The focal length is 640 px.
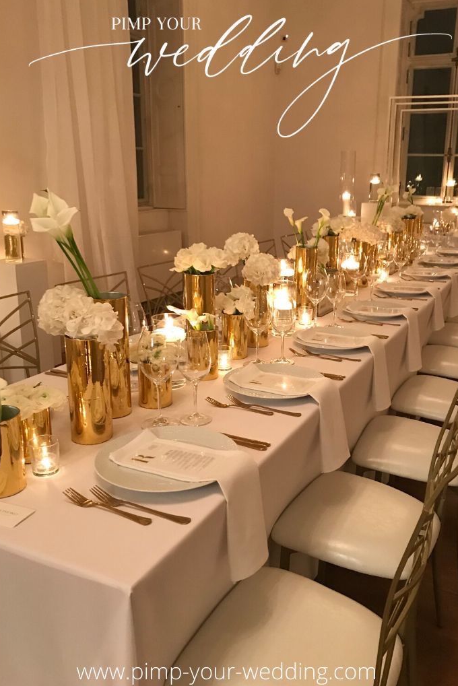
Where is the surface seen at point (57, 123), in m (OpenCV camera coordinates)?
(-1.19, -1.53, 4.43)

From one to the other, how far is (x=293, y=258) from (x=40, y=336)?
6.61 ft

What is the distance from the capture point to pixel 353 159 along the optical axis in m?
6.90

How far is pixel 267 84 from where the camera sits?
24.0 feet

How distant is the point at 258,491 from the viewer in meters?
1.33

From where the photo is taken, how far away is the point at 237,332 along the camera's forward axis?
2.10m

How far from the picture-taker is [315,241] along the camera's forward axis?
9.17 ft

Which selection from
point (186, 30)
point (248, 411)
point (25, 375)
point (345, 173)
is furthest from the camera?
point (345, 173)

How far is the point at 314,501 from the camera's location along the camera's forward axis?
1766 millimetres

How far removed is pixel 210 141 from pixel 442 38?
299 cm

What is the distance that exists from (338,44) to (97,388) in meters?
6.70

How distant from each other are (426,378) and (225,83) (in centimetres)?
462

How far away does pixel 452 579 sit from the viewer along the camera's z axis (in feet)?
7.53

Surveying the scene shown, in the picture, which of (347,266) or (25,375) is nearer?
(347,266)

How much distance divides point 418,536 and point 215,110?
19.2 ft

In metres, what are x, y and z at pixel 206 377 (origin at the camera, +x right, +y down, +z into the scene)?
(-0.07, 0.10, 1.92)

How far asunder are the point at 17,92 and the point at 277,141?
4.04 metres

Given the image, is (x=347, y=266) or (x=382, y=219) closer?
(x=347, y=266)

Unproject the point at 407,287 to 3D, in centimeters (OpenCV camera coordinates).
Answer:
(88, -27, 315)

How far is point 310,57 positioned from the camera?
24.1 ft

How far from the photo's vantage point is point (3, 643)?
1.17m

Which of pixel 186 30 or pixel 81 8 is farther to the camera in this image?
pixel 186 30

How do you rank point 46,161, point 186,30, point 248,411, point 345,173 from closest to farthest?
point 248,411 → point 46,161 → point 186,30 → point 345,173
